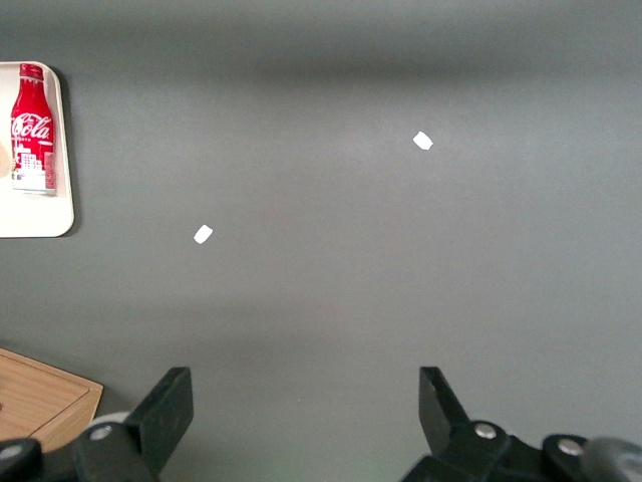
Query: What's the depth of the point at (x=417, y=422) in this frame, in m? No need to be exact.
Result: 0.66 metres
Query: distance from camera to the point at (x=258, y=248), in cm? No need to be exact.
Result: 59 centimetres
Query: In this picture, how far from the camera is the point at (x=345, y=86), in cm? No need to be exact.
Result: 56 centimetres
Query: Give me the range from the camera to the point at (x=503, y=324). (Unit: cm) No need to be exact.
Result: 62 centimetres
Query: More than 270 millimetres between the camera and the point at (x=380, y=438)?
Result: Yes
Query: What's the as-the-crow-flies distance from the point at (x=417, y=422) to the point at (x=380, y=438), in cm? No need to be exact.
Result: 7 centimetres
